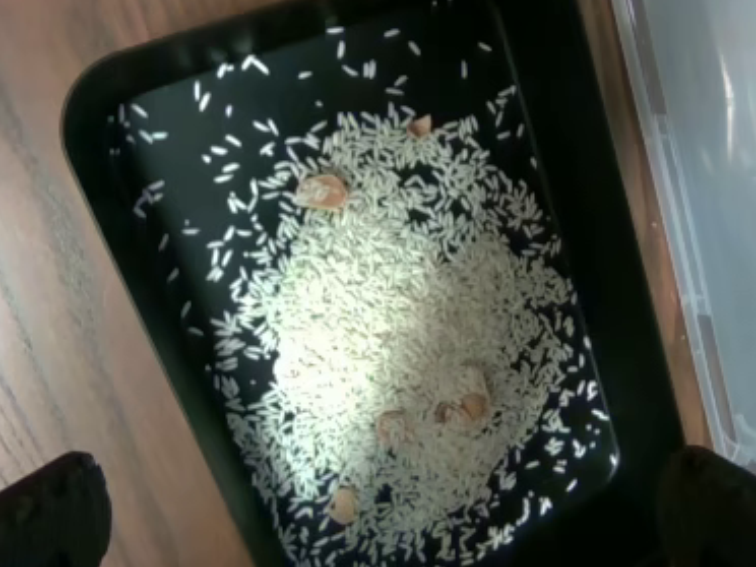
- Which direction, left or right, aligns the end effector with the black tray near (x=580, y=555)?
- right
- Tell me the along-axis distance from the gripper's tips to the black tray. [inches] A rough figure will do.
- approximately 6 inches
